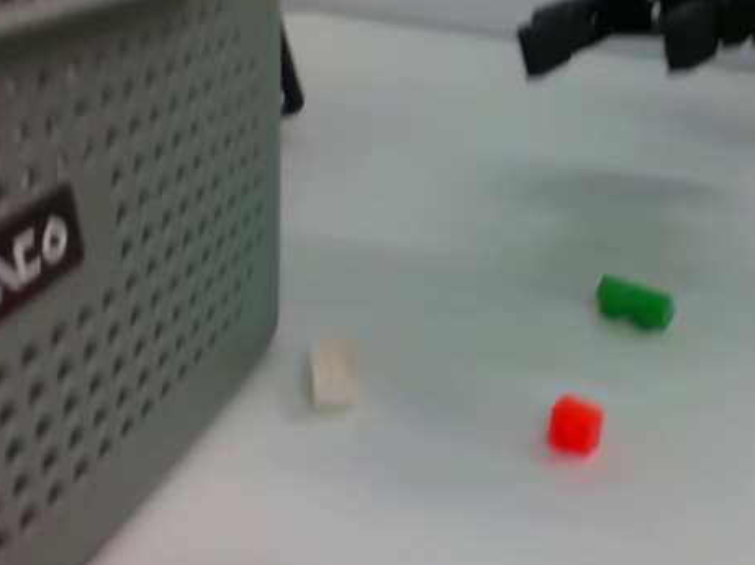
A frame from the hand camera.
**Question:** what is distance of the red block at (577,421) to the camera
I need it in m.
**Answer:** Its depth is about 0.342 m.

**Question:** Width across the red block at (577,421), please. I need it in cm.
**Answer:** Close to 1.7 cm.

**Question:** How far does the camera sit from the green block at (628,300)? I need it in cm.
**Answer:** Somewhere near 42.8 cm.

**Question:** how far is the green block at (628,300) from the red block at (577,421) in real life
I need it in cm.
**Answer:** Somewhere around 10.0 cm.

